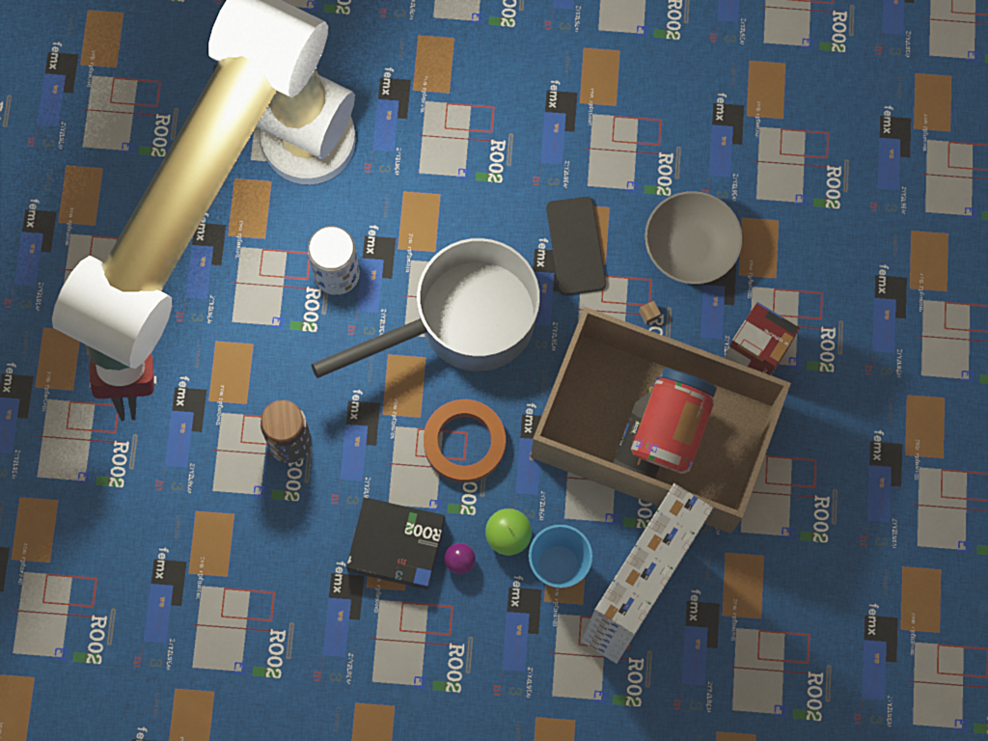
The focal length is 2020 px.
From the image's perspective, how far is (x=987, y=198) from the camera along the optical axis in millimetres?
2959

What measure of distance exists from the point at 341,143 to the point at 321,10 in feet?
0.756

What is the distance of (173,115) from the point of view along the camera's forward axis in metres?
2.977

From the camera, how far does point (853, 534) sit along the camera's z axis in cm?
283.0

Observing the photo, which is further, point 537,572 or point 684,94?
point 684,94

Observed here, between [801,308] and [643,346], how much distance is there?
252mm

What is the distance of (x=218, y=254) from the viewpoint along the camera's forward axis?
115.09 inches

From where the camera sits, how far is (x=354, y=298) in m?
2.909

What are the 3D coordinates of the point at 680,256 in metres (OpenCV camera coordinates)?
(0.270, -0.165, 2.927)

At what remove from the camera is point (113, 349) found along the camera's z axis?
2528 millimetres

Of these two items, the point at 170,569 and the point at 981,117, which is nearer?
the point at 170,569

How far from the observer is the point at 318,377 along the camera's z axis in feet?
9.054

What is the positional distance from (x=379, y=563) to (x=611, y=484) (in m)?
0.340

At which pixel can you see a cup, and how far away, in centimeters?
(560, 556), 281.3 centimeters

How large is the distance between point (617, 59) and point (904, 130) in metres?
0.435

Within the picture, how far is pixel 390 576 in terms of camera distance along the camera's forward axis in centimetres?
277.3

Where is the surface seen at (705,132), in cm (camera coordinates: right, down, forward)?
(31.2, -35.0, 298.0)

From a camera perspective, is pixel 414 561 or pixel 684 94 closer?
pixel 414 561
